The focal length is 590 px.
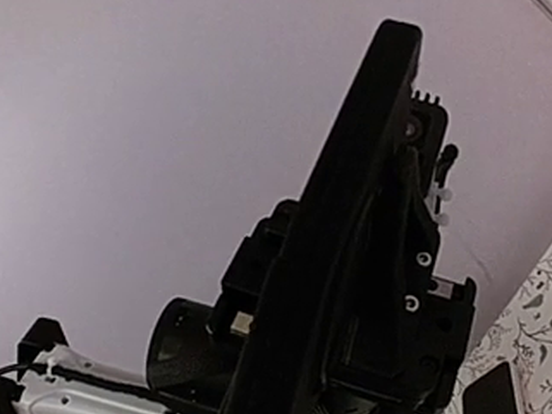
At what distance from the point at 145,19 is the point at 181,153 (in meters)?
0.170

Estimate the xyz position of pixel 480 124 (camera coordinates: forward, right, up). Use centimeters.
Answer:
(73.9, 26.9, 11.0)

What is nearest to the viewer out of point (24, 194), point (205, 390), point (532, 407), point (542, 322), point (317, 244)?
point (317, 244)

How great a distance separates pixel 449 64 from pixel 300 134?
22.0cm

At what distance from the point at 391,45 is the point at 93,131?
586 mm

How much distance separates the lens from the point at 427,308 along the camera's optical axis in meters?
0.219

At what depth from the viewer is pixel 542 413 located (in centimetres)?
50.2

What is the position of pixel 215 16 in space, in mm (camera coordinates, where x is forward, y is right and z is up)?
(687, -75, 231)

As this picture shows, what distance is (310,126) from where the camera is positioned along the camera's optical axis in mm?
711

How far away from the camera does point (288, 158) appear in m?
0.710

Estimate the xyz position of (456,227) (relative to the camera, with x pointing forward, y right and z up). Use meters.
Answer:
(0.746, 0.237, -0.027)

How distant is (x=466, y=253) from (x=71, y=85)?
1.798 feet

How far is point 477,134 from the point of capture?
739mm

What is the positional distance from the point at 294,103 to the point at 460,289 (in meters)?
0.496

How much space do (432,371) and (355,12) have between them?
0.589 m

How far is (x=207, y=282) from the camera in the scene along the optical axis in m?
0.708

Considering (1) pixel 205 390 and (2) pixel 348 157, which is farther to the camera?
(1) pixel 205 390

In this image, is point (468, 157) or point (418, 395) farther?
point (468, 157)

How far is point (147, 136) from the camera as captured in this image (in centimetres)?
68.7

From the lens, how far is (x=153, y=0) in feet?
2.218

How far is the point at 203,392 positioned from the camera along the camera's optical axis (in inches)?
11.71

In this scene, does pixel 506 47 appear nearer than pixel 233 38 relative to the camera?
No

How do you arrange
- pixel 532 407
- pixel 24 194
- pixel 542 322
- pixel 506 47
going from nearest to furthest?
1. pixel 532 407
2. pixel 542 322
3. pixel 24 194
4. pixel 506 47
